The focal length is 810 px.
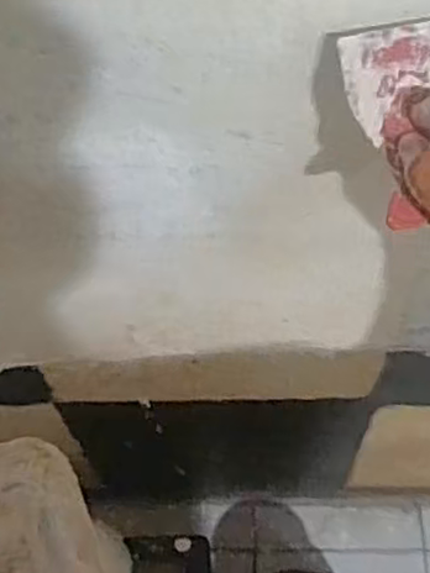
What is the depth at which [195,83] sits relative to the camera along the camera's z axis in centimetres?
49.2

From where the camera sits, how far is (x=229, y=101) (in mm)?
509

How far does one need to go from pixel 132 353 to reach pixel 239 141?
1.185 ft

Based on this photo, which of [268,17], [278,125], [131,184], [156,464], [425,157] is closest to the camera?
[425,157]

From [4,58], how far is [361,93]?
209mm

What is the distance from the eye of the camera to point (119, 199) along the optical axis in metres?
0.613

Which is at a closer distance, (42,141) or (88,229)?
(42,141)

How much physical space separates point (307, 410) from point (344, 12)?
104.2cm

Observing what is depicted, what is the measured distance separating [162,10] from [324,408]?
105.6 cm

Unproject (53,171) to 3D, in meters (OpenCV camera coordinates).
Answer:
(-0.114, -0.082, 0.577)

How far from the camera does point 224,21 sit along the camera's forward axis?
1.486ft

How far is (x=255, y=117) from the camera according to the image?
526 millimetres

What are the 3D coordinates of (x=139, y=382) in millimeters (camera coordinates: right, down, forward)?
(-87, 110, 930)

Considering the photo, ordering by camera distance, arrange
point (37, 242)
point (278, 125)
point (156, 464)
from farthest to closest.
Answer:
point (156, 464), point (37, 242), point (278, 125)

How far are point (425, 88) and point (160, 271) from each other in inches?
13.11

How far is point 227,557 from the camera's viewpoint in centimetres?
138.3

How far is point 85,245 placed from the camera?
67.5cm

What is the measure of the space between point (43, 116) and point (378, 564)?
1114mm

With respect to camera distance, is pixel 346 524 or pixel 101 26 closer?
pixel 101 26

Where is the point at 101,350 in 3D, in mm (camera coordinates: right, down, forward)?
(-118, 67, 846)

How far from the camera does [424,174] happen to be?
397mm

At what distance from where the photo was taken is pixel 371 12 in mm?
446
